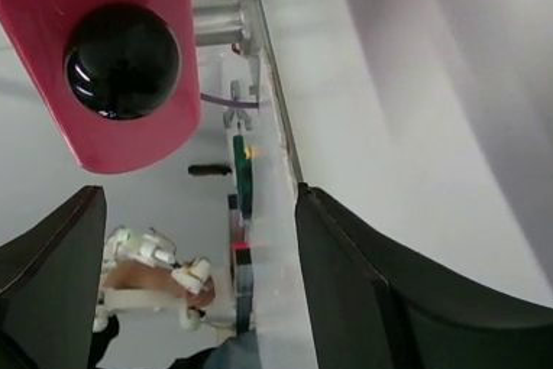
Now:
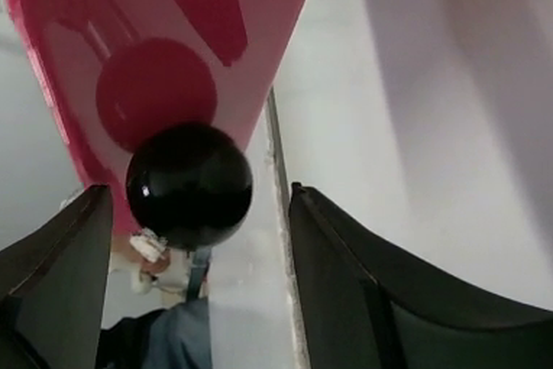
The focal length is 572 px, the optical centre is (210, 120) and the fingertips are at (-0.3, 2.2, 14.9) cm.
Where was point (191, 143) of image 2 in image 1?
[113, 12]
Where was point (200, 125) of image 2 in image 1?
[124, 4]
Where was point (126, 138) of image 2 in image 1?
[64, 31]
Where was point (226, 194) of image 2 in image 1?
[154, 71]
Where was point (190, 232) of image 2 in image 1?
[123, 96]
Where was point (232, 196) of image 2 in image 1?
[159, 72]
